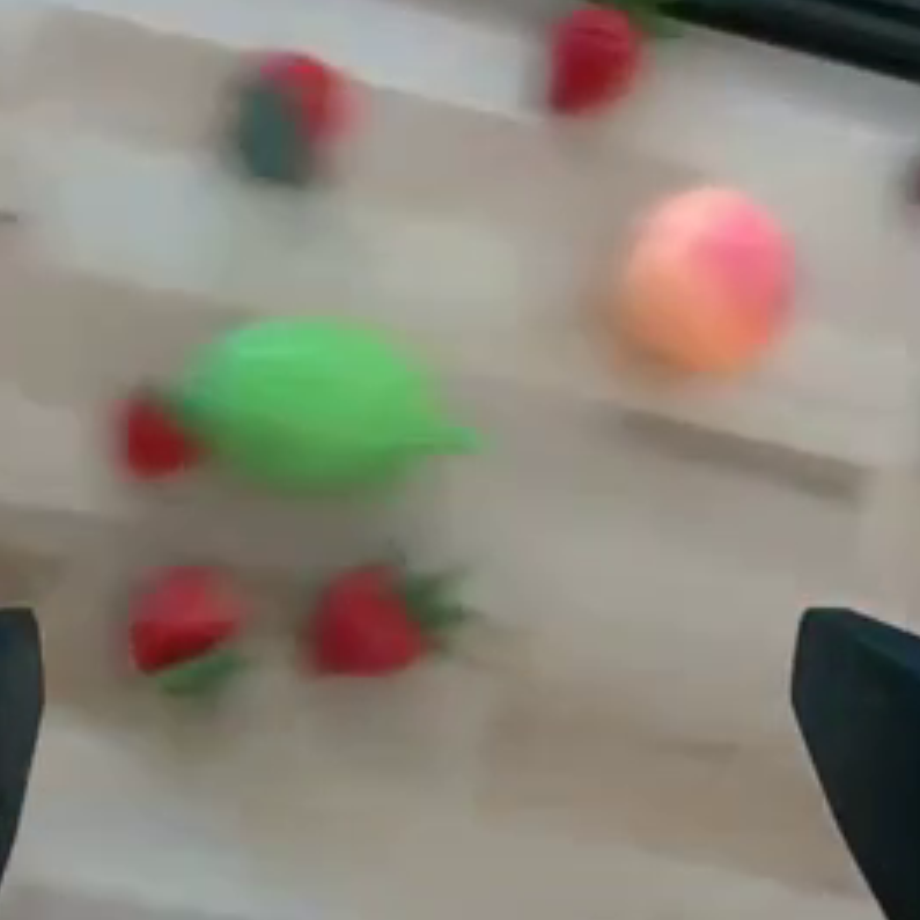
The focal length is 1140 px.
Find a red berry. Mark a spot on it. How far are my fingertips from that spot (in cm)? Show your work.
Where the fingertips would meet: at (455, 660), depth ≈ 10.9 cm
Red berry: at (595, 36), depth ≈ 35.6 cm
Forward = object depth − fingertip depth = 35.6 − 10.9 = 24.7 cm
Right of the fingertips ≈ 6.8 cm
Down from the fingertips ≈ -15.4 cm
Distance = √(forward² + right² + down²) = √(24.7² + 6.8² + (-15.4)²) = 29.9 cm
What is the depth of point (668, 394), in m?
0.362
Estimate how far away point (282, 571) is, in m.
0.342
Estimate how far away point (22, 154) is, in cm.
36.3
